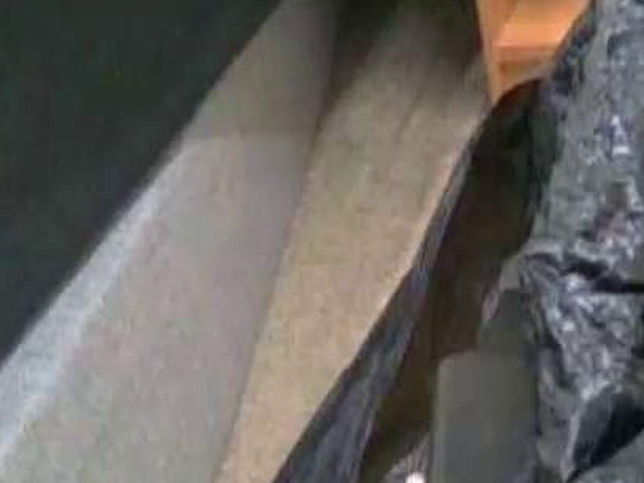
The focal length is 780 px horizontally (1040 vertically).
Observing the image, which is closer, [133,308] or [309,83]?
[133,308]

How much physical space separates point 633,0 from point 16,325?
13.78 inches

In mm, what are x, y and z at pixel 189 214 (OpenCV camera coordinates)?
(-86, -12, 550)

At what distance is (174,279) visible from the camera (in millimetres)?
524

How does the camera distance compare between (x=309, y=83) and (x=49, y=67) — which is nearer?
(x=49, y=67)

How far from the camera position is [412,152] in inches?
31.34

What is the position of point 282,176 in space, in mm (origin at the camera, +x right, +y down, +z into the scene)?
(-33, -44, 740)

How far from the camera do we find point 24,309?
404 mm

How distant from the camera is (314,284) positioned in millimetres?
703

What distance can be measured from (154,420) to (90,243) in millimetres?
96

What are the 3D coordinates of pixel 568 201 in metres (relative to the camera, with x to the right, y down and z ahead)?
(0.035, -0.004, 0.106)

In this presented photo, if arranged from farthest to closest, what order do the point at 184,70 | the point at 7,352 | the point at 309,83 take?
the point at 309,83 → the point at 184,70 → the point at 7,352

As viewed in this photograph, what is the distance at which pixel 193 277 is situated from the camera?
547 millimetres

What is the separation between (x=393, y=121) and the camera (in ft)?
2.761

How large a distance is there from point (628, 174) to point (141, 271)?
41.2 cm

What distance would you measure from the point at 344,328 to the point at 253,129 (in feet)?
0.478

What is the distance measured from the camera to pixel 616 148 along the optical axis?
0.105 metres

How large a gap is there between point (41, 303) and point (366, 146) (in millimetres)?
463

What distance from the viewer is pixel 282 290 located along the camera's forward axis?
2.307 ft

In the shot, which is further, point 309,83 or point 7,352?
point 309,83

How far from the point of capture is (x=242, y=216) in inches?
25.08

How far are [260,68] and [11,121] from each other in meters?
0.345

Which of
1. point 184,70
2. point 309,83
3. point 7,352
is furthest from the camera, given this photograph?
point 309,83
